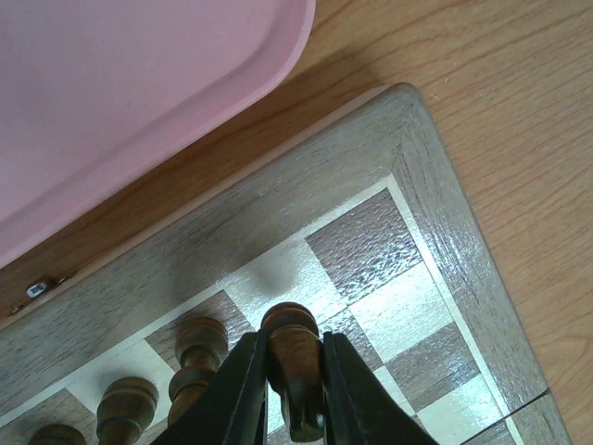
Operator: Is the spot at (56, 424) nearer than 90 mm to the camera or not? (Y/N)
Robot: N
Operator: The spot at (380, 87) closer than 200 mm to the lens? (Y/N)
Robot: Y
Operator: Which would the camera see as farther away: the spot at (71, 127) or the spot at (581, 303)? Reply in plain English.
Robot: Looking at the spot at (71, 127) and the spot at (581, 303), the one further back is the spot at (581, 303).
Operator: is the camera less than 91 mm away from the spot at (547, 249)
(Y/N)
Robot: N
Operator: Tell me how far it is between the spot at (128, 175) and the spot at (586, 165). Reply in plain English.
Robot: Taking depth into account, the spot at (128, 175) and the spot at (586, 165) are 181 mm apart.
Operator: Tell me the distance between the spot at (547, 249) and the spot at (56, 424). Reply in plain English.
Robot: A straight line from the spot at (547, 249) to the spot at (56, 424) would be 206 mm long.
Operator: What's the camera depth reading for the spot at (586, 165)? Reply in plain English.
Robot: The spot at (586, 165) lies at roughly 153 mm from the camera.
